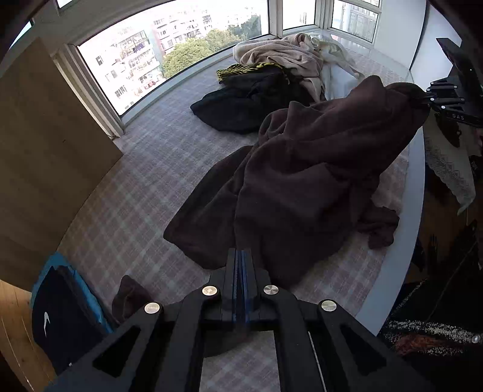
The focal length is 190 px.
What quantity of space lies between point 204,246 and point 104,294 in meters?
0.26

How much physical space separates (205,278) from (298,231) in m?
0.16

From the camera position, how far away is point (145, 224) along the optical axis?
0.33m

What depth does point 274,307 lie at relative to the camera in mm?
70

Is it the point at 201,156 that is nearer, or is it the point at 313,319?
the point at 313,319

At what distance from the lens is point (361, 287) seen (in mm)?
233

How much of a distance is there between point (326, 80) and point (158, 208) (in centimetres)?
51.3

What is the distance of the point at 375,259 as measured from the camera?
247mm

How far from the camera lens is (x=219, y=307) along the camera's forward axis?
7.1 cm

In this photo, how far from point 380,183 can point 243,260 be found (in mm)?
329

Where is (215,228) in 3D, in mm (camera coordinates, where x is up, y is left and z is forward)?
(-36, 34, 277)

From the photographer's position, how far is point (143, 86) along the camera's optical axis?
17.47 inches

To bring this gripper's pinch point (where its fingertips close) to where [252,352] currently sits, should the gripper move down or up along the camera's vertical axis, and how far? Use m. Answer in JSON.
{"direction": "down", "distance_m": 0.198}

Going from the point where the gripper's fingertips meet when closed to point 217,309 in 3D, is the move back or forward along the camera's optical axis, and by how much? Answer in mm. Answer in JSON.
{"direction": "back", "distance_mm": 61}

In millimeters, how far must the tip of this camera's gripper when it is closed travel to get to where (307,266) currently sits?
158

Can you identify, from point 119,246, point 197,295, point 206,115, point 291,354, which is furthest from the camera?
point 206,115

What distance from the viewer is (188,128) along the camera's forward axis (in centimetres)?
41.0

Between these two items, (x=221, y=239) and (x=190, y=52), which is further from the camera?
(x=190, y=52)

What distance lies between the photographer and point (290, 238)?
238mm

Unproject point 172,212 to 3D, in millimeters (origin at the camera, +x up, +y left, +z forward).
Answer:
(-15, 122, 328)

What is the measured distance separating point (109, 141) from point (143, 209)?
203 millimetres

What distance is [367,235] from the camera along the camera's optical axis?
26.2 centimetres

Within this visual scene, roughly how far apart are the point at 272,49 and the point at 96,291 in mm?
751

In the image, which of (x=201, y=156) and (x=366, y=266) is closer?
(x=366, y=266)

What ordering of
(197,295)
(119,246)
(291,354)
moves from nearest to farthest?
(291,354) → (197,295) → (119,246)

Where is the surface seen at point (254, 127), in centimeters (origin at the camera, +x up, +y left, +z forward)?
(16.2, -3.3, 36.6)

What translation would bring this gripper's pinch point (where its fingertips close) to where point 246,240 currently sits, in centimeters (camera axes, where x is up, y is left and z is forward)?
(-1.4, -1.0, 11.2)
